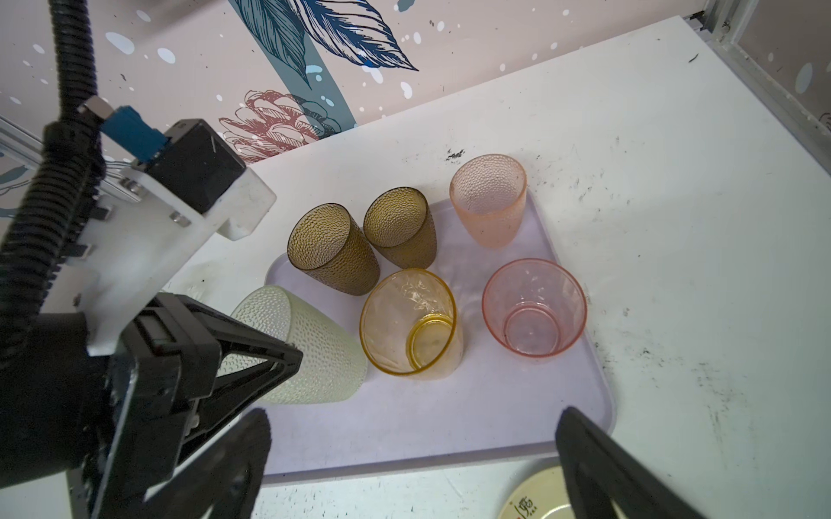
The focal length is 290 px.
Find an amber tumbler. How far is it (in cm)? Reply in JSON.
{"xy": [330, 228], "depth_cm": 35.1}
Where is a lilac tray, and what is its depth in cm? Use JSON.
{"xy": [483, 415], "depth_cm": 26.6}
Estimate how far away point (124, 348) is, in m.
0.104
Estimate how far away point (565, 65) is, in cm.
43.9
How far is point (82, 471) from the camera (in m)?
0.108
